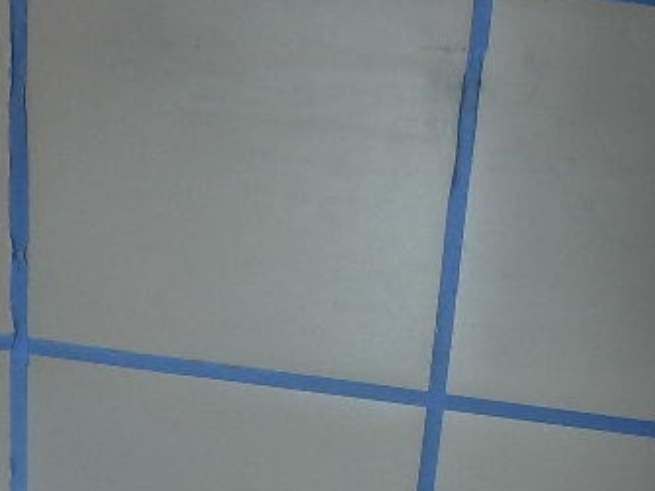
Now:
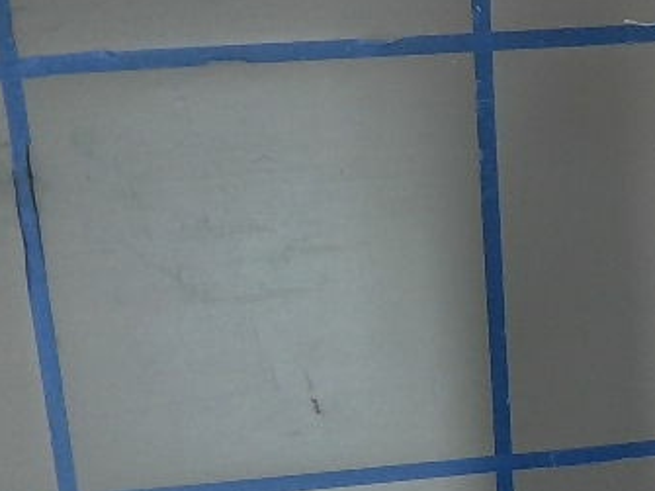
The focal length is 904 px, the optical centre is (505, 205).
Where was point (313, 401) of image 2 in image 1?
out of view
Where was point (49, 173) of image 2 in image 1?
[496, 84]
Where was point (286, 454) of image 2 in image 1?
[644, 398]
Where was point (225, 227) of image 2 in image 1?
[647, 170]
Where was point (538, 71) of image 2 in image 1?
out of view
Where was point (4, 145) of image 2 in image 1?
[462, 49]
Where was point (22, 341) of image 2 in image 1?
[430, 239]
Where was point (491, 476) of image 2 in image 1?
out of view
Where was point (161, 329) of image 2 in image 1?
[560, 255]
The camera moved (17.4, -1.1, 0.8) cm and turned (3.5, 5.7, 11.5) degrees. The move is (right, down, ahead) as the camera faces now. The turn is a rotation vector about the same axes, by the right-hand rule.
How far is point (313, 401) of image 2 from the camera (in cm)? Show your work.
Match in image 1: out of view, so can't triangulate
Estimated depth ~ 50.2 cm
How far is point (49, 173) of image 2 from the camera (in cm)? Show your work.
Match in image 1: (496, 84)
Lens distortion: small
Without the rotation = (496, 84) rotated by (-3.5, -5.7, -11.5) degrees = (388, 152)
Disparity in x = 388 - 49 = 339 px
Pixels from centre = 388 - 505 = -117 px
Depth = (focal length * move right - pixels from centre * move ahead) / disparity = (904 * 17.4 - (-117) * 0.8) / 339 = (15729.6 - (-93.6)) / 339 = 15823.2 / 339 = 46.7 cm
